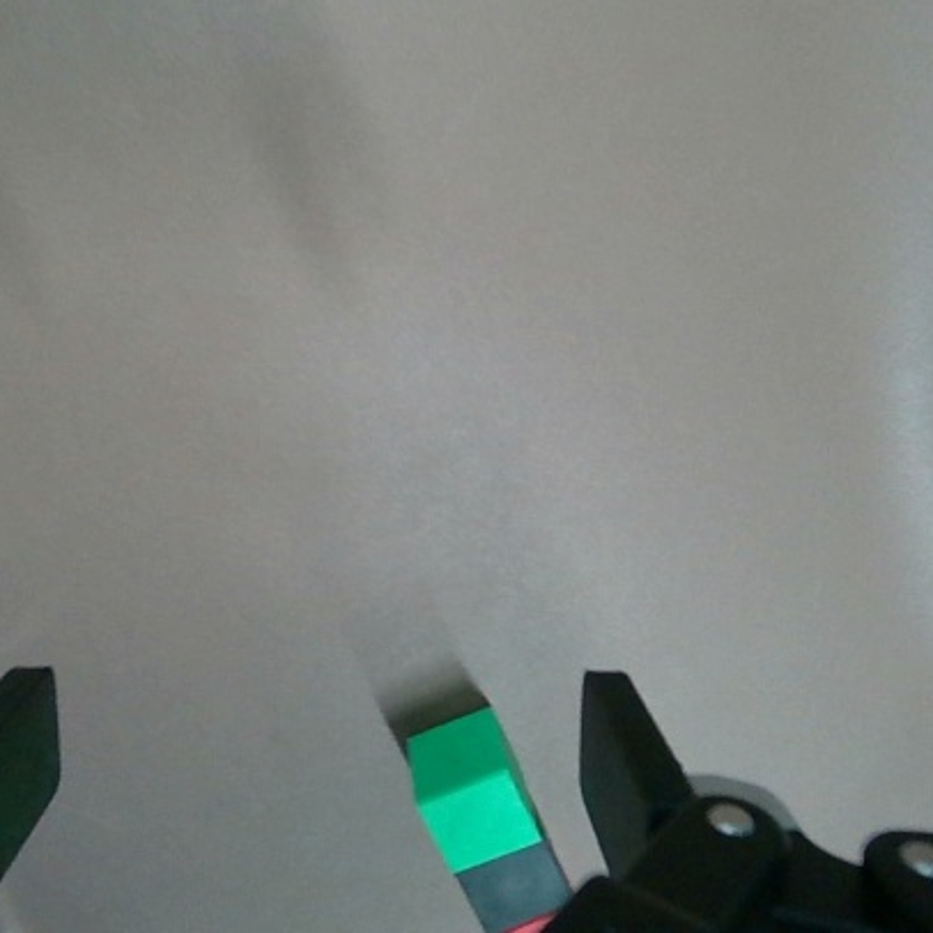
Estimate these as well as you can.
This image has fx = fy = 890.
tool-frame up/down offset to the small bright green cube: 8.9 cm down
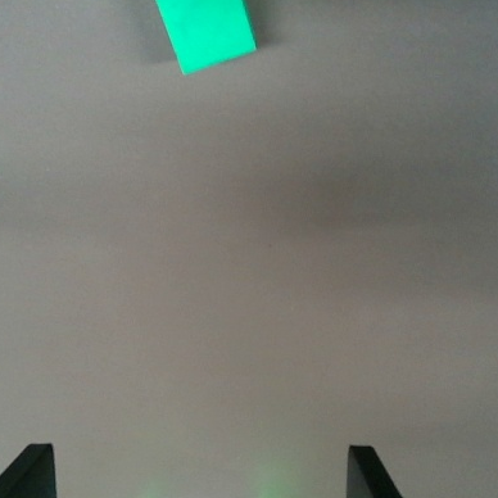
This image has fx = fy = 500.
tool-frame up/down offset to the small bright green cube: 17.5 cm up
